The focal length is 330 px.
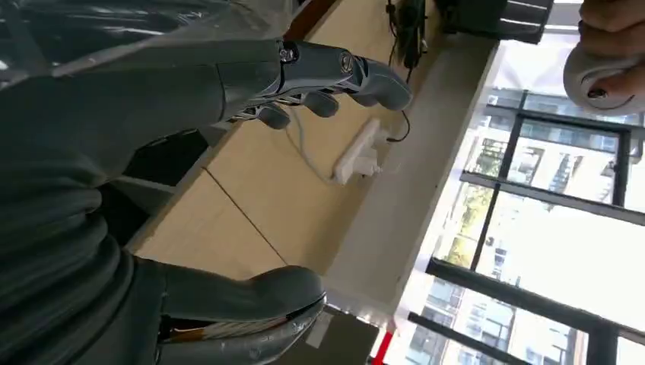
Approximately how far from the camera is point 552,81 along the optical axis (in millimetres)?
1848

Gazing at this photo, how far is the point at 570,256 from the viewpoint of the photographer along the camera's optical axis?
1794mm

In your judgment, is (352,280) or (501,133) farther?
(501,133)

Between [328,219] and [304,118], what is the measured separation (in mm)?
240

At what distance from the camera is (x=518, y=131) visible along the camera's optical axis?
207.8 cm

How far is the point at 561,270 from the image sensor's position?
178.5 cm

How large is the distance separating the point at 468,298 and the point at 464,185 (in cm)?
71.4

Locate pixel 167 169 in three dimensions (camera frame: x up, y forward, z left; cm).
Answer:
(4.5, 99.0, 49.2)

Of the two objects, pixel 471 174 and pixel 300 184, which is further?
pixel 471 174

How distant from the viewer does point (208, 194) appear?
44.6 centimetres

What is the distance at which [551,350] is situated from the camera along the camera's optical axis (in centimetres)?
167.7

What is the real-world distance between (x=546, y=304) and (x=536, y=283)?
0.12 metres

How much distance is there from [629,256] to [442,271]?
94.9 centimetres

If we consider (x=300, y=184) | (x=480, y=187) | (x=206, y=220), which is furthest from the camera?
(x=480, y=187)

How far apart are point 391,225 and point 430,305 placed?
146.2 cm

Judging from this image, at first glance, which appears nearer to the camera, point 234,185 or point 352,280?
point 234,185

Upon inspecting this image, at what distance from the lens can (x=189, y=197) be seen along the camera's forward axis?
0.42m

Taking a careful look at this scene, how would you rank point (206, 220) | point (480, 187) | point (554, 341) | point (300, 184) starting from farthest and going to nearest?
point (480, 187), point (554, 341), point (300, 184), point (206, 220)

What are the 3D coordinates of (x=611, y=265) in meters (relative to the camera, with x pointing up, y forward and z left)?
(-0.429, 1.713, -1.508)

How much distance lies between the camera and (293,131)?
1.814ft

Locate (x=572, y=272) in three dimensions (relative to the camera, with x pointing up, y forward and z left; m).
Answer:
(-0.483, 1.764, -1.335)

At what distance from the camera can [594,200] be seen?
5.997 ft

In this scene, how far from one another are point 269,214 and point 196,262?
143 mm
